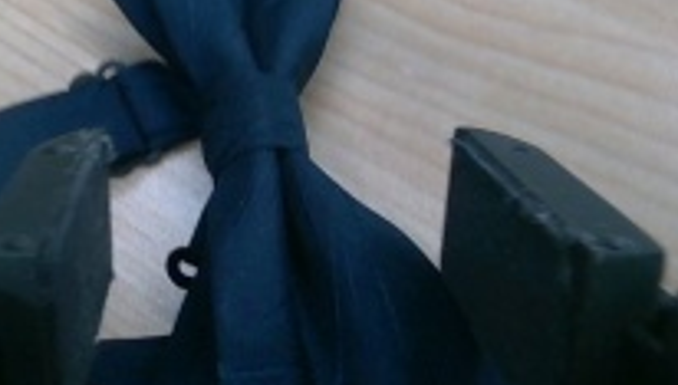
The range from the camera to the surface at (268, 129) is 98mm.
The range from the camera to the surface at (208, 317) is 86mm.
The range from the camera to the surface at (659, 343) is 70mm.
